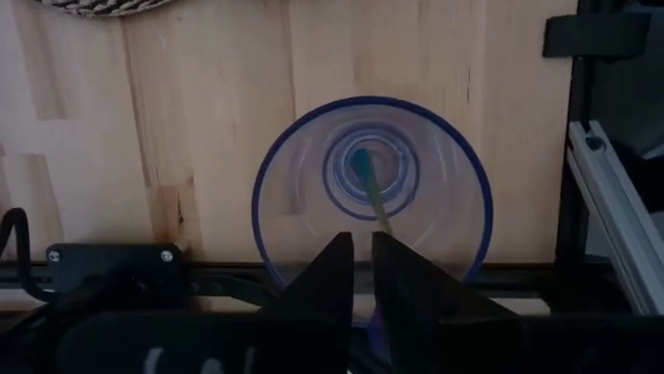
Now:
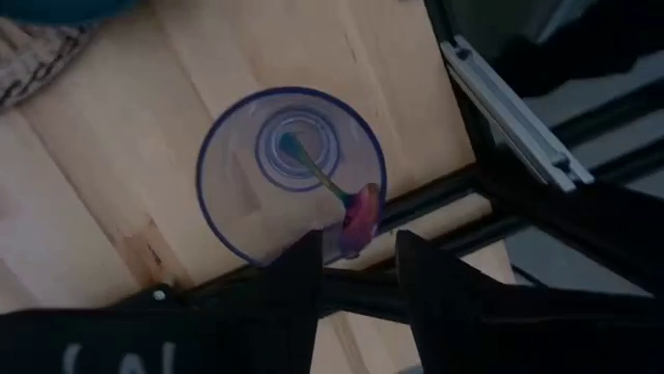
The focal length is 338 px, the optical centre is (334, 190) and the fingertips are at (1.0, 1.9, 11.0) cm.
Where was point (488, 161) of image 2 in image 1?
[568, 269]
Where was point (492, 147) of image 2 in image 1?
[580, 255]
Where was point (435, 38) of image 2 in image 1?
[566, 114]
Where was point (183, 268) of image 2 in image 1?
[200, 239]
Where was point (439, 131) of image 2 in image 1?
[525, 217]
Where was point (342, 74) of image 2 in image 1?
[448, 110]
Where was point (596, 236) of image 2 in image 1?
out of view
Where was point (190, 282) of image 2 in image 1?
[201, 256]
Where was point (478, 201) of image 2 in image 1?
[538, 307]
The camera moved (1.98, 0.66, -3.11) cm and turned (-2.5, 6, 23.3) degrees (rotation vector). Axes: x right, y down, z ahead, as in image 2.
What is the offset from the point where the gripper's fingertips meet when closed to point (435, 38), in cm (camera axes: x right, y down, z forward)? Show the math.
In image 1: (566, 114)
Lens distortion: small
Without the rotation = (566, 114) rotated by (2.5, -6, -23.3) degrees = (473, 28)
Parallax in x = 473 - 435 = 38 px
Pixels from centre = 473 - 334 = 139 px
Depth = (focal length × move right - pixels from centre × move ahead) / parallax = (338 × 1.98 - 139 × (-3.11)) / 38 = (669.24 - (-432.29)) / 38 = 1101.53 / 38 = 29.0 cm
Right of the camera = (x - centre x) × depth / focal length = (435 - 334) × 29.0 / 338 = 8.7 cm
Down from the camera = (y - centre y) × depth / focal length = (38 - 190) × 29.0 / 338 = -13.0 cm
From the fingertips = (right, down, depth) - fingertips = (8.7, -13.0, 29.0) - (1.0, 1.9, 11.0) = (7.7, -14.9, 18.0) cm
Would the fingertips close on that exact spot? no
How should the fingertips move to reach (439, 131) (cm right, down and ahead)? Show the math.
In image 1: (525, 217)
Lens distortion: small
Without the rotation = (525, 217) rotated by (2.5, -6, -23.3) degrees = (475, 135)
Parallax in x = 475 - 439 = 36 px
Pixels from centre = 475 - 334 = 141 px
Depth = (focal length × move right - pixels from centre × move ahead) / parallax = (338 × 1.98 - 141 × (-3.11)) / 36 = (669.24 - (-438.51)) / 36 = 1107.75 / 36 = 30.8 cm
Right of the camera = (x - centre x) × depth / focal length = (439 - 334) × 30.8 / 338 = 9.6 cm
Down from the camera = (y - centre y) × depth / focal length = (131 - 190) × 30.8 / 338 = -5.4 cm
From the fingertips = (right, down, depth) - fingertips = (9.6, -5.4, 30.8) - (1.0, 1.9, 11.0) = (8.6, -7.3, 19.8) cm
Would the fingertips close on that exact spot? no
